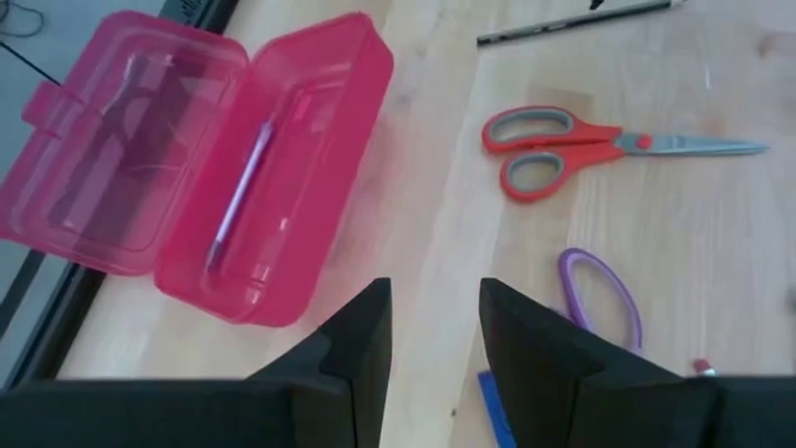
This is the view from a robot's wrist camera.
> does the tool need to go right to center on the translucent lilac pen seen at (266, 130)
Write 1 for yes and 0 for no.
0
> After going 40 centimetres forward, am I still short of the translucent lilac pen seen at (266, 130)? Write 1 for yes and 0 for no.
0
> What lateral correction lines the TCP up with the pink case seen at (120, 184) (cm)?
24.8 to the left
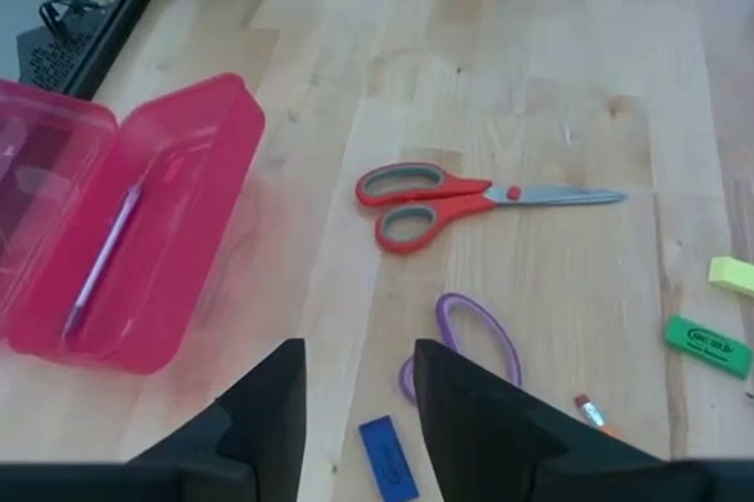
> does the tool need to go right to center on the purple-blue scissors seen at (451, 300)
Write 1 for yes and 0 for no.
1
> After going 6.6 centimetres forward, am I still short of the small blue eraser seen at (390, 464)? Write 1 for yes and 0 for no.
1
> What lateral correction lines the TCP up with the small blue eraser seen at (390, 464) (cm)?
3.2 to the right
